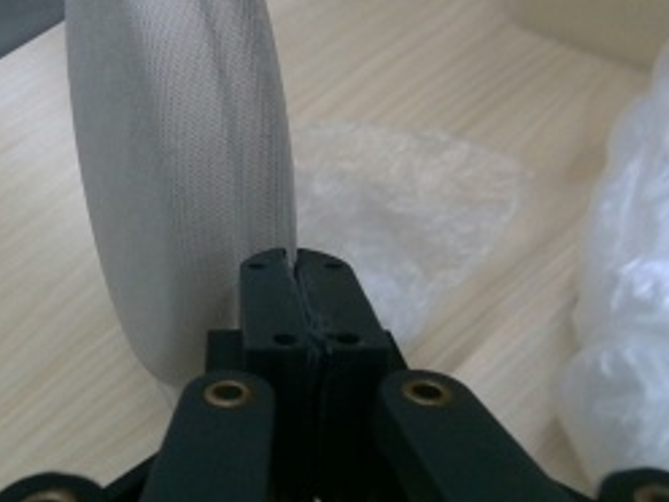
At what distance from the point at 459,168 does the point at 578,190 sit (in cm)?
4.6

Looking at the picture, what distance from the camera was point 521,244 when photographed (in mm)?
231

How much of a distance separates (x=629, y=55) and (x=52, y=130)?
29.8cm

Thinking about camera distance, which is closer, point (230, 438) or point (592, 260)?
point (230, 438)

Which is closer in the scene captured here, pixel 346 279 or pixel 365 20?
pixel 346 279

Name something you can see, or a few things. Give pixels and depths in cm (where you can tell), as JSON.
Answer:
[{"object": "plate", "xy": [179, 152], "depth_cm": 11.2}, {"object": "clear wrap", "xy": [408, 209]}]

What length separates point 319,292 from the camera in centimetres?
9.7

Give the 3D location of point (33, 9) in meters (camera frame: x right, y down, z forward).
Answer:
(-1.032, -0.835, 1.892)

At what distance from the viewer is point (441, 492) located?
0.058m

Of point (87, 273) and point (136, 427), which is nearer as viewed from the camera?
point (136, 427)

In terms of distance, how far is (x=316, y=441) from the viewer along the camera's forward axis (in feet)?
0.271

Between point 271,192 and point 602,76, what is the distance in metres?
0.220

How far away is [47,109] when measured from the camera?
0.341 metres

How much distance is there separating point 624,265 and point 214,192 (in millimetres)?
110

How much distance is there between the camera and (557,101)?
0.906 ft

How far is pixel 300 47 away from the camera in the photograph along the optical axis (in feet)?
1.101

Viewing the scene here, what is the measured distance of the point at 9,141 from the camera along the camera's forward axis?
1.076 feet

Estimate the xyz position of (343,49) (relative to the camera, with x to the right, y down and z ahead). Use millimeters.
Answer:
(4, -110, 326)
